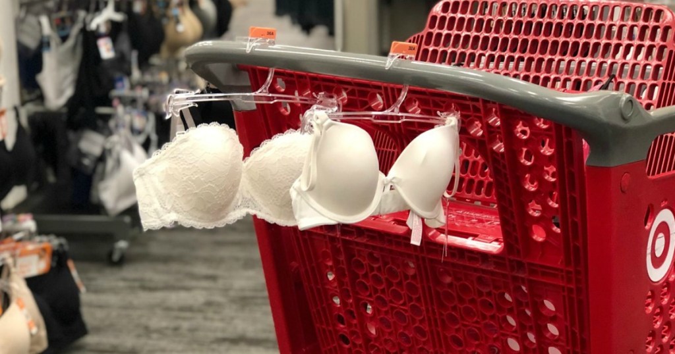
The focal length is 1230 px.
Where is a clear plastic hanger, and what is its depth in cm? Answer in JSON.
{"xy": [255, 97], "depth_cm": 196.9}
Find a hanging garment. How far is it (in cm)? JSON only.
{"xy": [219, 179], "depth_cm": 186.9}
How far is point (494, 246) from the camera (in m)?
1.868
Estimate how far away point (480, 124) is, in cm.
179.2
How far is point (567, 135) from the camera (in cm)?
170.0
